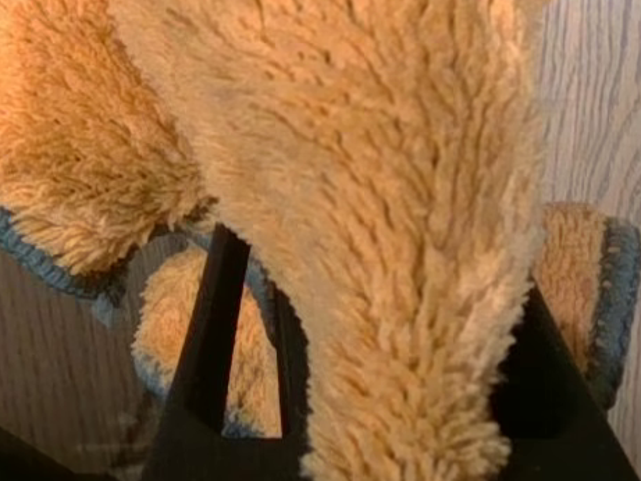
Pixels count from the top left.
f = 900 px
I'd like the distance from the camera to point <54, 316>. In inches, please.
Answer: The depth is 20.7 in.
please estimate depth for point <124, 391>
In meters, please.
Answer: Estimated at 0.552 m.
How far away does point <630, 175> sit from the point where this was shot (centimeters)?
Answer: 49.9 cm from the camera.
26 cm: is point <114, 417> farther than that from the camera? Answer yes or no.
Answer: Yes
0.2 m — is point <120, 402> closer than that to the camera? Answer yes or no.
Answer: No
